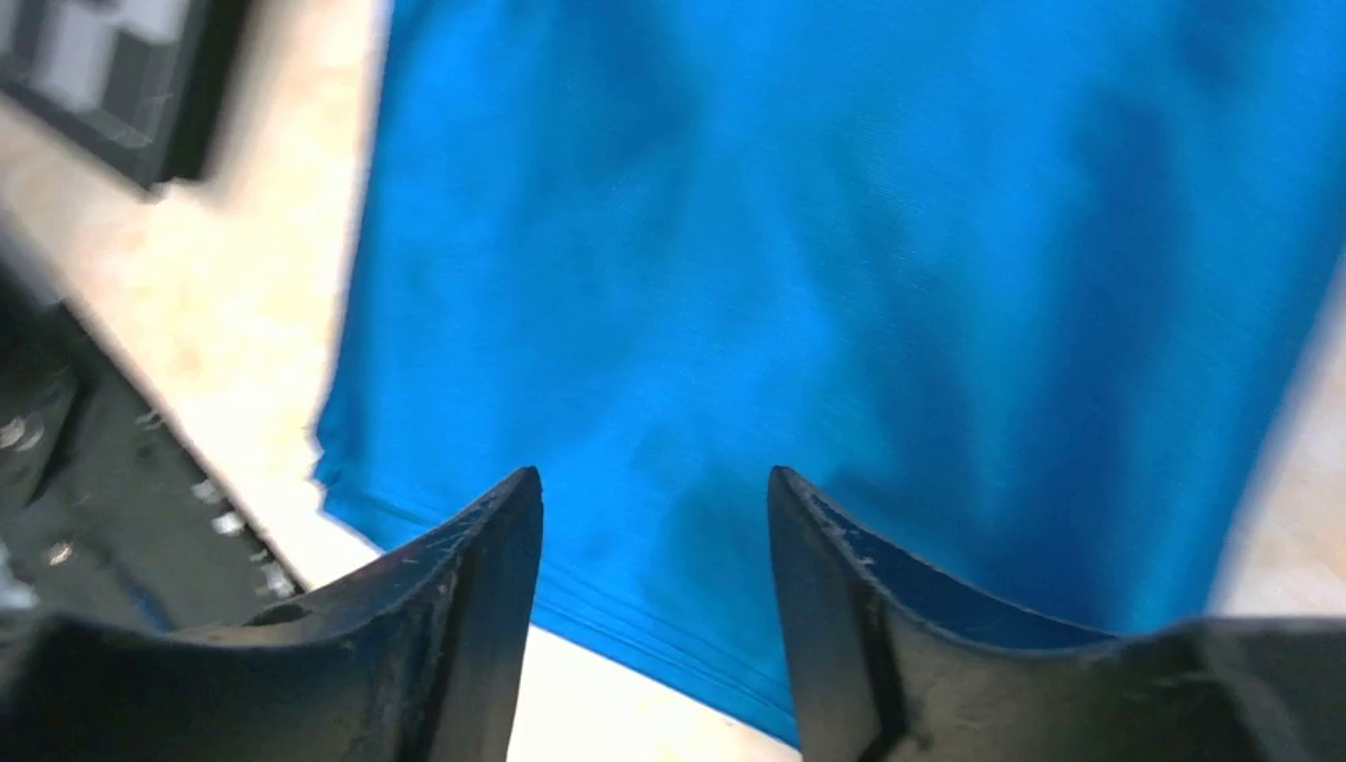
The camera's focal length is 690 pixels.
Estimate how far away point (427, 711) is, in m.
0.07
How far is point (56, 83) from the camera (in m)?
0.26
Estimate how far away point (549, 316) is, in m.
0.19
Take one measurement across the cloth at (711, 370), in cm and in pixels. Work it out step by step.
Real size ≈ 24.6 cm
Edge pixels: (335, 370), (1291, 370)
Size in the image = 1291 - 335 = 956 px
